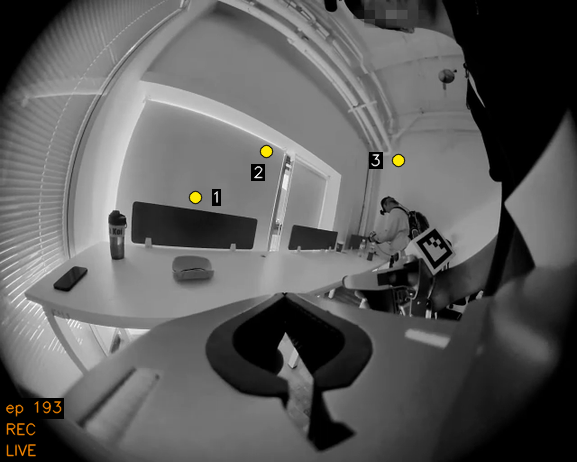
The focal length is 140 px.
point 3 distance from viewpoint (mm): 2617
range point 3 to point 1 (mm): 4107
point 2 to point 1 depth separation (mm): 328
